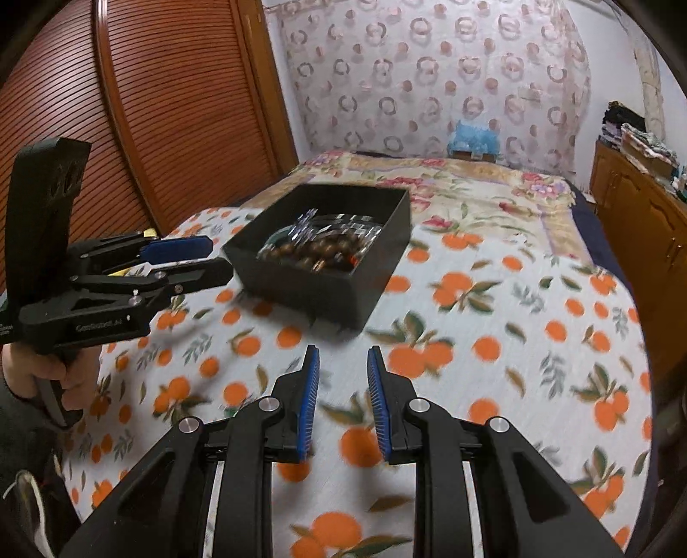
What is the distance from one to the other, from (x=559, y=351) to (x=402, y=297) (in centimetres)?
13.7

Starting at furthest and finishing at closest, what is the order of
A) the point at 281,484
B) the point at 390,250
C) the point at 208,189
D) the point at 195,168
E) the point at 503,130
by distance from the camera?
the point at 503,130
the point at 208,189
the point at 195,168
the point at 390,250
the point at 281,484

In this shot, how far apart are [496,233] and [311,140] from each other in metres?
1.930

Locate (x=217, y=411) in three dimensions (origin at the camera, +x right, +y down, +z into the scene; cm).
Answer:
(-9.2, 8.9, 16.4)

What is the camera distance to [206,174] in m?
0.919

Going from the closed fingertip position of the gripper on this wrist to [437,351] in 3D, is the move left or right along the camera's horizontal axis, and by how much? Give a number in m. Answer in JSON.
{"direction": "right", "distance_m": 0.065}

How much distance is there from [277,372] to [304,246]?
4.44 inches

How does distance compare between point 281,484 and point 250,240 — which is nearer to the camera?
point 281,484

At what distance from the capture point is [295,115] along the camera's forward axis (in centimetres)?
190.2

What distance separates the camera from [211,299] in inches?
10.03

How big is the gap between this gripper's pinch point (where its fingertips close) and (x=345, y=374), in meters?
0.049

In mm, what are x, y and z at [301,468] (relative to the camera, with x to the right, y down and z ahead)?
(-24, 107, 130)

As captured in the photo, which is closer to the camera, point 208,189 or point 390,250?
point 390,250

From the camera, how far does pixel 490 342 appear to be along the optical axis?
0.166 m

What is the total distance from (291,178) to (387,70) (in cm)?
120.6

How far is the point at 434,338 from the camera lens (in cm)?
17.9

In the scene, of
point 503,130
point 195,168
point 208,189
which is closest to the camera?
point 195,168

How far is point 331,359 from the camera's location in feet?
0.601

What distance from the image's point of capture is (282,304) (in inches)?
8.90

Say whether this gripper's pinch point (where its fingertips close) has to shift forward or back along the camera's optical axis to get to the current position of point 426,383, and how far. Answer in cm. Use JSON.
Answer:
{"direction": "forward", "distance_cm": 2.8}

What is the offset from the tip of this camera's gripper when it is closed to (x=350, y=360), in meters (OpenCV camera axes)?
(0.004, 0.013, 0.051)

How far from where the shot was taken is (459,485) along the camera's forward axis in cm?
4.5

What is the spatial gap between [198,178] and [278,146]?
0.561 metres

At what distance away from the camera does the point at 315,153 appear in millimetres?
2146

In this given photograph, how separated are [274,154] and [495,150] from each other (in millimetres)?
1442

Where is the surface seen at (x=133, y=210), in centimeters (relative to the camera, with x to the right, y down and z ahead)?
(-74.7, -28.3, 69.5)
